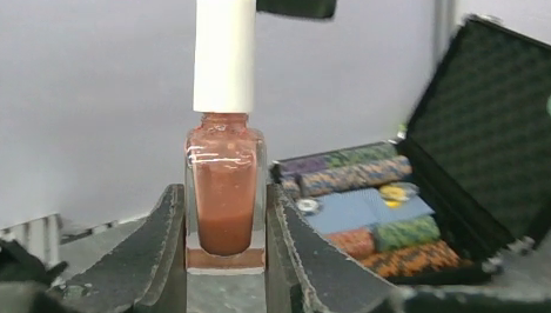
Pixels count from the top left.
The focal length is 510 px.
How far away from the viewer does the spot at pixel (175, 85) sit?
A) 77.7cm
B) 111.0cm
A
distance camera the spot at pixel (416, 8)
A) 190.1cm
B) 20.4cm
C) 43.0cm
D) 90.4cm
D
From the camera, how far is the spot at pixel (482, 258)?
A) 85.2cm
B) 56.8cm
B
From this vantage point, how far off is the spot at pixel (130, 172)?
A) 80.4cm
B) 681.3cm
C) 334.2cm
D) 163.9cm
A
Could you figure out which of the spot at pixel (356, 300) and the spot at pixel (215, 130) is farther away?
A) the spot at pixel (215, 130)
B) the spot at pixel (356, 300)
A
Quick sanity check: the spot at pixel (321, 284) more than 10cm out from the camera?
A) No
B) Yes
A
